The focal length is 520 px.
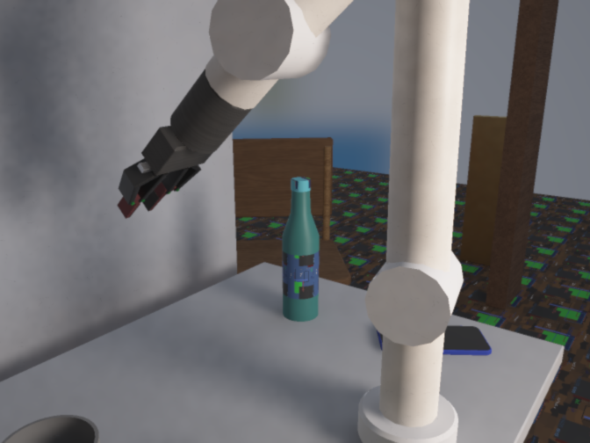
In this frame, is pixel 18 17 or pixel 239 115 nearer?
pixel 239 115

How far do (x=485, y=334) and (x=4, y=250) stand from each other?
2.405 feet

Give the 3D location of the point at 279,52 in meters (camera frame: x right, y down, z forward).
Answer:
(-0.013, -0.143, 0.443)

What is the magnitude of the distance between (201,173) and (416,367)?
64.9 centimetres

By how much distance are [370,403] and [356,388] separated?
8.9 centimetres

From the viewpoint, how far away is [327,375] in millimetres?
708

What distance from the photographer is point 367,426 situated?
1.847 ft

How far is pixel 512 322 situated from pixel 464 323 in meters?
1.682

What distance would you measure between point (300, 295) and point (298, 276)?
0.110 ft

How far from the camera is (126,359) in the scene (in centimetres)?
74.5

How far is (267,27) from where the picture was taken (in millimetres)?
441

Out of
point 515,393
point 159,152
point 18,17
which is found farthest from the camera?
point 18,17

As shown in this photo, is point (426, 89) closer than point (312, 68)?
Yes

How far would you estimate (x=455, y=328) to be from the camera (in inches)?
32.24

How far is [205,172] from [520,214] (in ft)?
5.858

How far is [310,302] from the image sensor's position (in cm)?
85.2

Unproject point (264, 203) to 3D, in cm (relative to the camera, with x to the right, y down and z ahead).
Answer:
(-11.4, -6.8, 196.4)

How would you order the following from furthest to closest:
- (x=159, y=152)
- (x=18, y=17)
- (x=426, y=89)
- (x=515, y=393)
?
(x=18, y=17) → (x=515, y=393) → (x=159, y=152) → (x=426, y=89)

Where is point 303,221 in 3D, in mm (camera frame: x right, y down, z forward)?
(13, -1, 819)

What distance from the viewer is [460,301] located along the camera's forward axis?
100.90 inches

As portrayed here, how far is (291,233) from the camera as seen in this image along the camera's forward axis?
822mm

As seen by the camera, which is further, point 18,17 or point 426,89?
point 18,17

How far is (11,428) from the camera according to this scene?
1.980 ft
